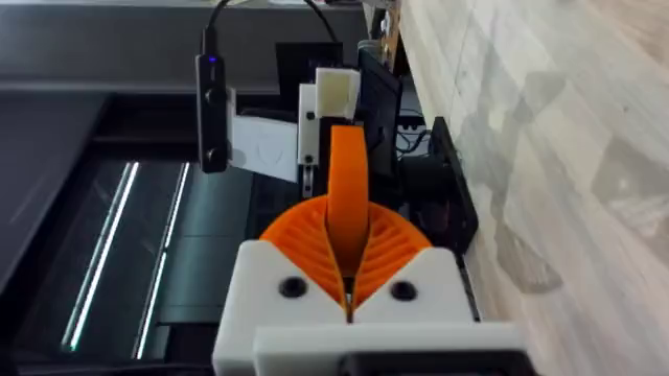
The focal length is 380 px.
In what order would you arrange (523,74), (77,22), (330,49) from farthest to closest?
(77,22) > (330,49) > (523,74)

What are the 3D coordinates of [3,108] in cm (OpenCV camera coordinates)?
(-272.8, -60.5, 310.9)

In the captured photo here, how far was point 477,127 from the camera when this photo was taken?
0.435 m

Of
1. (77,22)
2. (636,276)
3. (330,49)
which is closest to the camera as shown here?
(636,276)

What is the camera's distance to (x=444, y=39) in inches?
21.64

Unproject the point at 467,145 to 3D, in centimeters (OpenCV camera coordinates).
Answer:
(15.5, -4.4, 46.0)

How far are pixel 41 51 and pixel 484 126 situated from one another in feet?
12.605

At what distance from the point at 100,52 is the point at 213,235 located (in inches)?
69.34

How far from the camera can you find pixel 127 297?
9.145ft

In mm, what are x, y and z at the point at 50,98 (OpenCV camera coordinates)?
(-2440, -709, 3232)

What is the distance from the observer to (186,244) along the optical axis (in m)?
3.264

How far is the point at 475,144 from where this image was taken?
43.8 centimetres

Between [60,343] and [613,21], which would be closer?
[613,21]

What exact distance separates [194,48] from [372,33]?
72.14 inches

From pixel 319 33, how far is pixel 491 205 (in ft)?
9.957

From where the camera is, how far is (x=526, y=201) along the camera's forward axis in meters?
0.327

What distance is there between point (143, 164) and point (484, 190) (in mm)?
3523

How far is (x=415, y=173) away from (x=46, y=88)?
152.35 inches

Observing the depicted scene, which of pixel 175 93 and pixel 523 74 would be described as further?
pixel 175 93

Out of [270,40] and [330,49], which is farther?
[270,40]

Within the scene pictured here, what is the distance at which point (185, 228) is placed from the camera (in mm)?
3355

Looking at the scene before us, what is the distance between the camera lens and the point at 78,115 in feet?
10.297

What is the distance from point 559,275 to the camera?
10.97 inches
